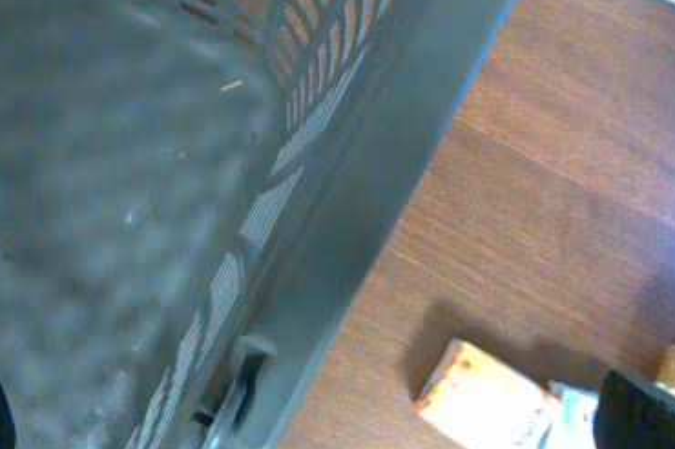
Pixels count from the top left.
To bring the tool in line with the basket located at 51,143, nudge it left.
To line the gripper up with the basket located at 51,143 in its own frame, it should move 161 millimeters to the left and 59 millimeters down.
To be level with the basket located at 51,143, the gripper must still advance 276 millimeters.
